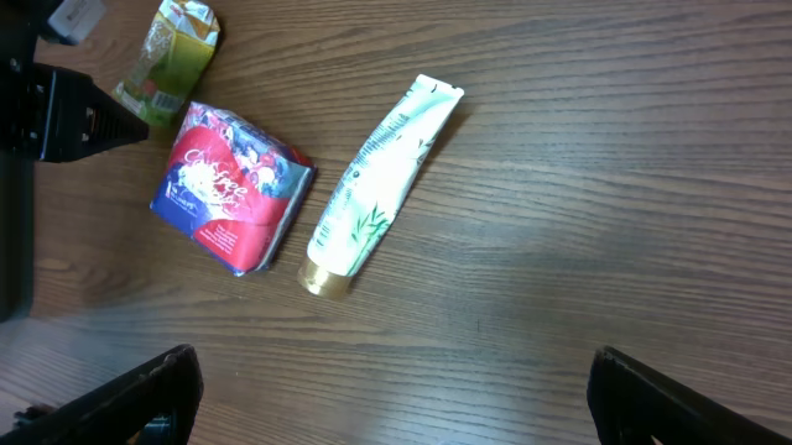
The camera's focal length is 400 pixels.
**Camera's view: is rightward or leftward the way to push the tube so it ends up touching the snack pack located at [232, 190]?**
leftward

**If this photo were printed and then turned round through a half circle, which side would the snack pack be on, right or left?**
right

